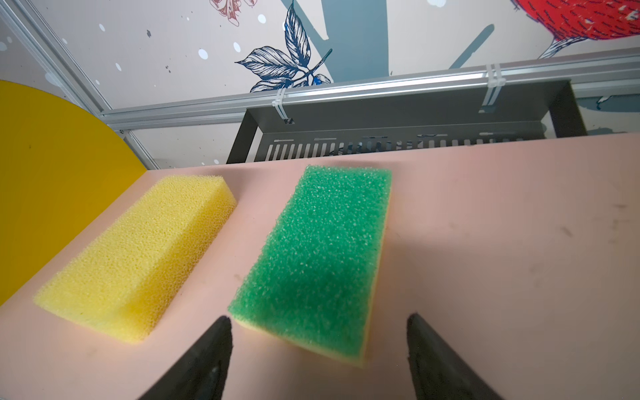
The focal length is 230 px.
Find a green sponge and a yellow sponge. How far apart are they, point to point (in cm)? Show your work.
Green sponge: pixel (305, 292), depth ≈ 11.1 cm
Yellow sponge: pixel (116, 286), depth ≈ 12.7 cm
Difference in the image plane ≈ 10.8 cm
Depth difference = 12.7 − 11.1 = 1.6 cm
Distance = √(difference in the image plane² + depth difference²) = √(10.8² + 1.6²) = 10.9 cm
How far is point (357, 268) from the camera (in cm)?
11.3
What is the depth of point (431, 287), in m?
0.12
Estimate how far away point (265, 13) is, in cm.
32.9
